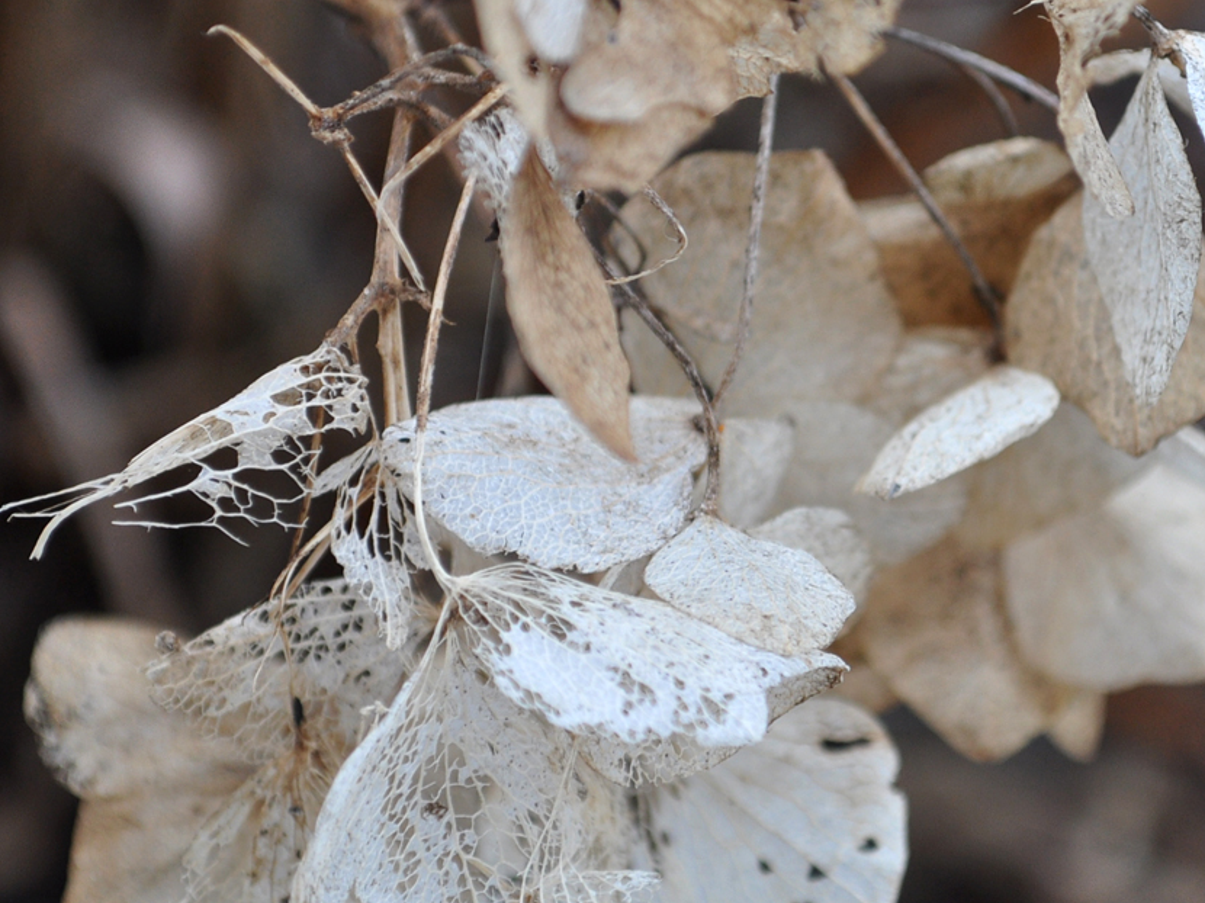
**Find the distance between the papery white petal at (247,439) and the camera.**
About 0.108 m

**How much distance lies between the beige petal at (1102,0) and point (771,388), point to point?**
About 0.040 m

**How far into the scene is the lace-like skeletonized petal at (201,860), counting from the camera?**
About 0.119 m

**How far does the camera sit from the beige petal at (1102,0)?**
About 0.104 m

**Judge whether the white flower petal at (626,665) lies more than 0.05 m away from the camera.**
Yes

